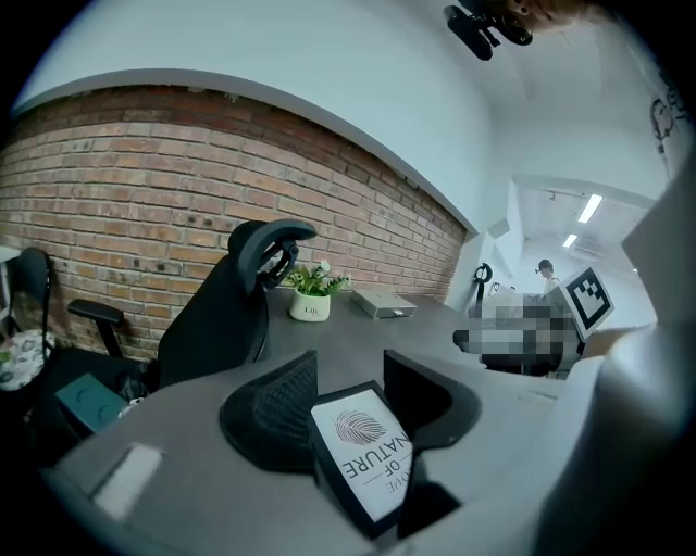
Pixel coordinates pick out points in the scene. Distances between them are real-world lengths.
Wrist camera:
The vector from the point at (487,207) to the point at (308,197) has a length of 165.4 centimetres.
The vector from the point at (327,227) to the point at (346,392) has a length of 60.0 centimetres.
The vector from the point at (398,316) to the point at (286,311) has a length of 44.4 centimetres.
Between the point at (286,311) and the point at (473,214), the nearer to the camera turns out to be the point at (286,311).
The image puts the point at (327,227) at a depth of 67.8 centimetres.
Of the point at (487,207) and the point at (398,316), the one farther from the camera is the point at (487,207).
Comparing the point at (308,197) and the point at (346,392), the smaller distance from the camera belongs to the point at (346,392).
